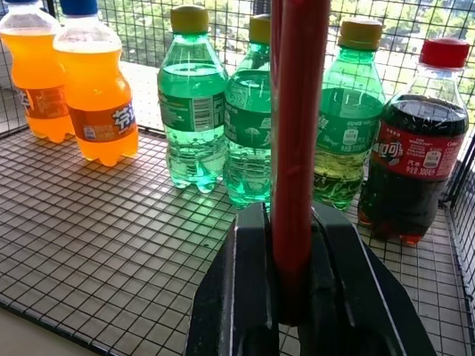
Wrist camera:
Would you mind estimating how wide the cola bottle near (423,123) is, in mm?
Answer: 57 mm
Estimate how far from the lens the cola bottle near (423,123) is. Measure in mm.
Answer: 241 mm
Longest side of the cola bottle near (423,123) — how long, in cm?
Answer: 15.8 cm
